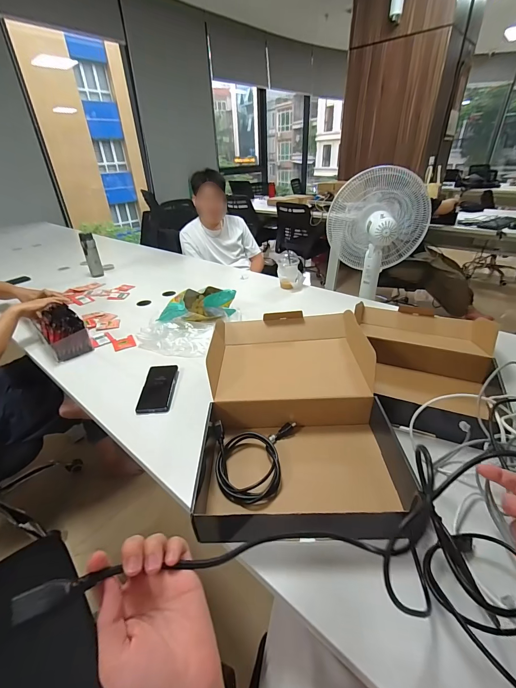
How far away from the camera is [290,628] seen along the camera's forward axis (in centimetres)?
49.5

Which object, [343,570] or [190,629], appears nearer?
[190,629]

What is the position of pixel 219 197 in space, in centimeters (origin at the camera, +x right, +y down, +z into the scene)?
(-22.6, -85.2, 179.3)

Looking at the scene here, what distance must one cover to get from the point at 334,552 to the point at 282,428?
238mm

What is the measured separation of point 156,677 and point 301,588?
25.9 cm

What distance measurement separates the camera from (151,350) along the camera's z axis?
0.941 metres

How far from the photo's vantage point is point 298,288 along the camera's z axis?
1.337 metres

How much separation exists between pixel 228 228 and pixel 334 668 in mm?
1922

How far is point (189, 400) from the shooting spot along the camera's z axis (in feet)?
2.525

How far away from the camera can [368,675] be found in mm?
359

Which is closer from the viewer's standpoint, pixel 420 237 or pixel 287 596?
pixel 287 596

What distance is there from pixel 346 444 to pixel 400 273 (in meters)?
2.109

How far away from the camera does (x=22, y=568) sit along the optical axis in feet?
2.671

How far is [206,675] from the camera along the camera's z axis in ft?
0.794

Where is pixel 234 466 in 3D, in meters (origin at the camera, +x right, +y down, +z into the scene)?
(-0.047, 0.245, 0.617)

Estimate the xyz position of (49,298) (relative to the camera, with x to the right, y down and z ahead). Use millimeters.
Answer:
(-708, -154, 1048)

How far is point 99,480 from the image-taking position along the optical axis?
127.5 centimetres

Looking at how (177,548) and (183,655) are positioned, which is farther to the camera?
(177,548)

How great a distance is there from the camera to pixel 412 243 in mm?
1427

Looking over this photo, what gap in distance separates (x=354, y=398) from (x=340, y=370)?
0.084m

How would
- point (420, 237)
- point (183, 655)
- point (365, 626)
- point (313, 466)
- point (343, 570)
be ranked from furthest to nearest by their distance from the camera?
point (420, 237), point (313, 466), point (343, 570), point (365, 626), point (183, 655)

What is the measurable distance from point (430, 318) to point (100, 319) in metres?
1.129

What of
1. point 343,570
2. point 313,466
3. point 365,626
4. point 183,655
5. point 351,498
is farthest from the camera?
point 313,466
